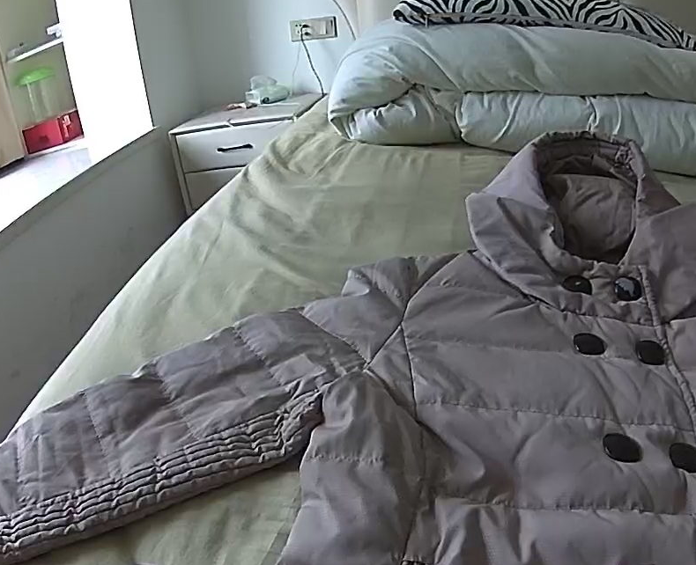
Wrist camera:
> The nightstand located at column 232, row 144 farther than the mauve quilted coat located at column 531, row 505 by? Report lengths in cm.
147.2 cm farther.
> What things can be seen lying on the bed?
A quilted coat, a pale duvet, a zebra-print pillow and a sheet are on the bed.
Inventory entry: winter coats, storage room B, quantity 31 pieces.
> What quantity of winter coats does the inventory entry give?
The inventory entry gives a quantity of 31 pieces.
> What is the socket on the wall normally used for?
It is used to plug in electrical devices and give them power.
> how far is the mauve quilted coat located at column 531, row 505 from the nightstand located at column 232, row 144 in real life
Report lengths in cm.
The distance is about 165.8 cm.
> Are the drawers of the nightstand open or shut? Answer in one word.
Shut
